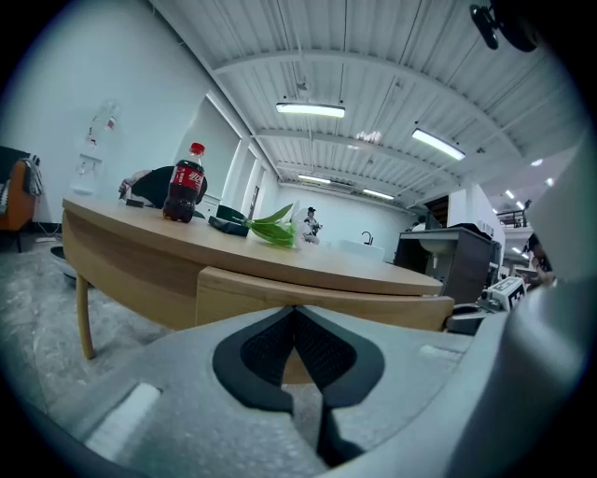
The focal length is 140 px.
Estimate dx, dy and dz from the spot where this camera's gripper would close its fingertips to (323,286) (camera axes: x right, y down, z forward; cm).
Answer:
(1.8, -0.8, 1.5)

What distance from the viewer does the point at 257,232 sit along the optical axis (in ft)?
0.827

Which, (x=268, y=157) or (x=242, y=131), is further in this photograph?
(x=268, y=157)

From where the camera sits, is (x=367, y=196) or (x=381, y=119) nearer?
(x=381, y=119)

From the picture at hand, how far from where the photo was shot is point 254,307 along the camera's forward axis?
10.2 cm

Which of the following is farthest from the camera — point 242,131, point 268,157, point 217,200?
point 268,157

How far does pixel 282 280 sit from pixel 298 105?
2.780 metres

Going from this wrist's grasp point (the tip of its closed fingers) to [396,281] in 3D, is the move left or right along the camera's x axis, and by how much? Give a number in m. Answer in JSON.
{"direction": "right", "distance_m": 0.118}

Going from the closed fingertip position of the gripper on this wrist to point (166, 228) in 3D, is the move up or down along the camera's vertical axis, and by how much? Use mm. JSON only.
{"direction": "up", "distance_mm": 63}

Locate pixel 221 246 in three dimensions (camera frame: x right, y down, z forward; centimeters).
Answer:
(-6.8, 1.0, 12.2)

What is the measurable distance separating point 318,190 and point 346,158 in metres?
1.645

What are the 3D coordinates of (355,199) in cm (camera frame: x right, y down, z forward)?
(223.1, -137.9, 487.2)

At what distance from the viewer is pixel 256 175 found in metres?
4.168

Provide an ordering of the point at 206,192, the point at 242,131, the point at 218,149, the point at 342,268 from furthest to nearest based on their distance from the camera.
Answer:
1. the point at 242,131
2. the point at 218,149
3. the point at 206,192
4. the point at 342,268

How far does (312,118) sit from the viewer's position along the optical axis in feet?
7.960

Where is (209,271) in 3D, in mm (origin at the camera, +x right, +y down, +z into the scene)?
(-66, 27, 98)

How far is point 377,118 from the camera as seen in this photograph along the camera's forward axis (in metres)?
1.937

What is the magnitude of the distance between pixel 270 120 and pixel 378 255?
361.9 centimetres

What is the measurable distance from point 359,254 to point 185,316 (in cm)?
223.8

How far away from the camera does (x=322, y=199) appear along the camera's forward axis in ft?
16.357

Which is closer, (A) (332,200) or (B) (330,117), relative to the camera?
(B) (330,117)

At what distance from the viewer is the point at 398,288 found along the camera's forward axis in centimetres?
14.2

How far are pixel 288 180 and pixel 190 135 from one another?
3.846m

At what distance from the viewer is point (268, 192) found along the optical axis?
4940 mm

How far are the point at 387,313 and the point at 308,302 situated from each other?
99 mm

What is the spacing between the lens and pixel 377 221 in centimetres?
471.1

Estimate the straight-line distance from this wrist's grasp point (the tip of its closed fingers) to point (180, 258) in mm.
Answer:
120
